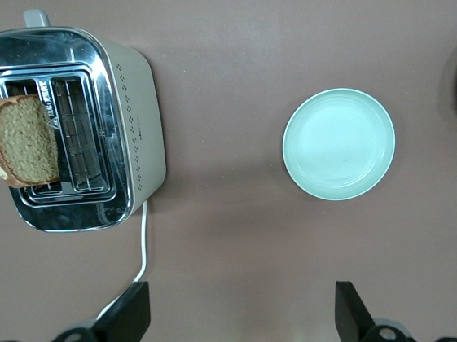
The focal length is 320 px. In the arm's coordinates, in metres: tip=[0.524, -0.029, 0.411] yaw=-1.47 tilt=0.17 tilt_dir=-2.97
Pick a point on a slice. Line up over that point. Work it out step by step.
Slice: pixel (28, 141)
Spot straight below the gripper: (254, 143)
Error right in the picture: about -0.262 m
Error up in the picture: about 0.045 m
Picture right, in the arm's axes = (cos(yaw), sin(yaw)) = (cos(-1.47), sin(-1.47)) = (0.101, -0.995)
Picture up, in the arm's axes = (-sin(yaw), cos(yaw)) = (0.995, 0.101)
Move = error right * picture right + error up * picture up = -0.262 * (0.101, -0.995) + 0.045 * (0.995, 0.101) = (0.018, 0.265) m
New position = tip + move = (0.524, -0.029) + (0.018, 0.265) = (0.542, 0.236) m
Distance to move = sqrt(0.018^2 + 0.265^2) = 0.266 m
Lined up before moving (within 0.02 m)? 0.266 >= 0.02, so no
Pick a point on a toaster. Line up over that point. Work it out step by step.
Toaster: pixel (134, 125)
Spot straight below the gripper: (254, 143)
Error right in the picture: about -0.156 m
Error up in the picture: about 0.053 m
Picture right, in the arm's axes = (cos(yaw), sin(yaw)) = (cos(-1.47), sin(-1.47)) = (0.101, -0.995)
Picture up, in the arm's axes = (-sin(yaw), cos(yaw)) = (0.995, 0.101)
Move = error right * picture right + error up * picture up = -0.156 * (0.101, -0.995) + 0.053 * (0.995, 0.101) = (0.037, 0.161) m
New position = tip + move = (0.524, -0.029) + (0.037, 0.161) = (0.561, 0.132) m
Distance to move = sqrt(0.037^2 + 0.161^2) = 0.165 m
Lined up before moving (within 0.02 m)? 0.165 >= 0.02, so no
